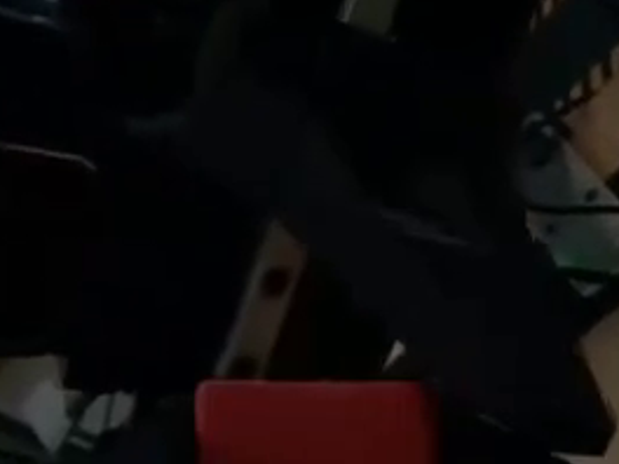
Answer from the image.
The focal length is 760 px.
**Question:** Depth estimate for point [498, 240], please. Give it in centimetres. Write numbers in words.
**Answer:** Twelve centimetres

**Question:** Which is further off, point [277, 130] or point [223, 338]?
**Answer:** Point [223, 338]

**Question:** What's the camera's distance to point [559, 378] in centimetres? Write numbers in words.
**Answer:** Nine centimetres

